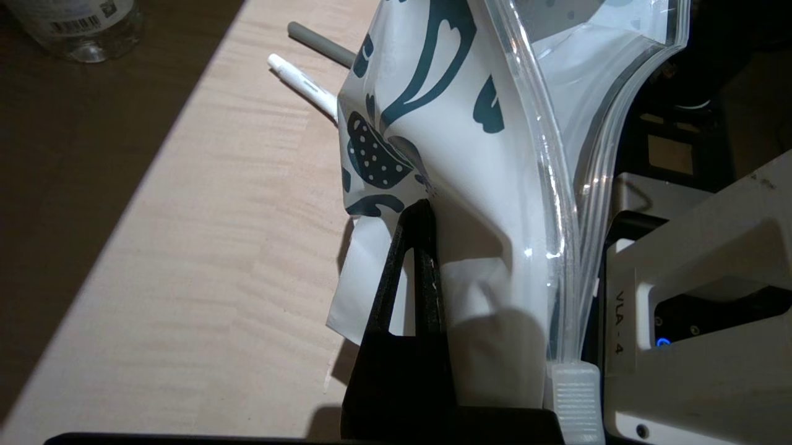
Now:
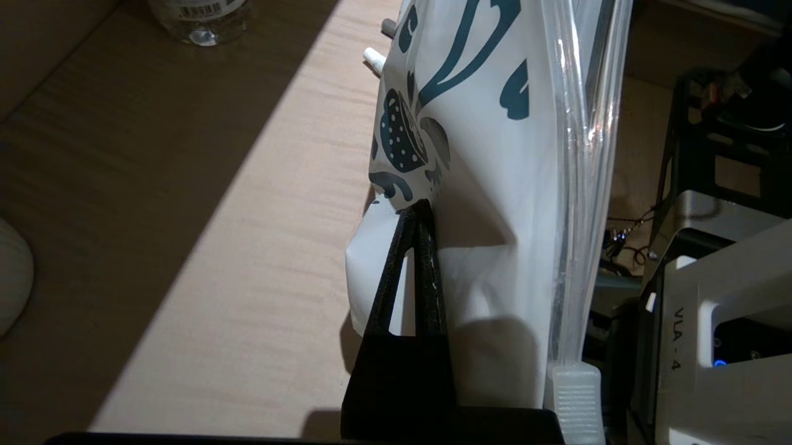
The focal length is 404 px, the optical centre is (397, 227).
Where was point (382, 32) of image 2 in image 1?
[290, 36]
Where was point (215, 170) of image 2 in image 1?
[106, 199]
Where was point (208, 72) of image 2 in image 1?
[97, 92]
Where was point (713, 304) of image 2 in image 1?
[649, 285]
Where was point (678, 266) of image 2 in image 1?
[618, 249]
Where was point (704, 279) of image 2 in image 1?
[640, 260]
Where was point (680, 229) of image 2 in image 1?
[618, 212]
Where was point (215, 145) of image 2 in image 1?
[105, 171]
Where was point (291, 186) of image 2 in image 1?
[192, 209]
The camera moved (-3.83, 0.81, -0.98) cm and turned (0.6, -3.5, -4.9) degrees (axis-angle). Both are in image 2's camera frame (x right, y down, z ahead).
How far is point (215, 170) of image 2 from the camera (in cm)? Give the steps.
Same point in image 1: (106, 199)
Lens distortion: small
With the camera's turn undone = (106, 199) rotated by (-0.6, 3.5, 4.9) degrees = (145, 182)
Shift in x = 145 - 215 = -70 px
Pixels from centre = 145 - 397 = -252 px
Depth = (focal length * move right - pixels from centre * move ahead) / shift = (404 * (-3.83) - (-252) * (-0.98)) / (-70) = (-1547.32 - 246.96) / (-70) = -1794.28 / (-70) = 25.6 cm
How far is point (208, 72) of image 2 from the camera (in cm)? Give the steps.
Same point in image 1: (97, 92)
Lens distortion: small
With the camera's turn undone = (97, 92) rotated by (-0.6, 3.5, 4.9) degrees = (146, 79)
Shift in x = 146 - 208 = -62 px
Pixels from centre = 146 - 397 = -251 px
Depth = (focal length * move right - pixels from centre * move ahead) / shift = (404 * (-3.83) - (-251) * (-0.98)) / (-62) = (-1547.32 - 245.98) / (-62) = -1793.3 / (-62) = 28.9 cm
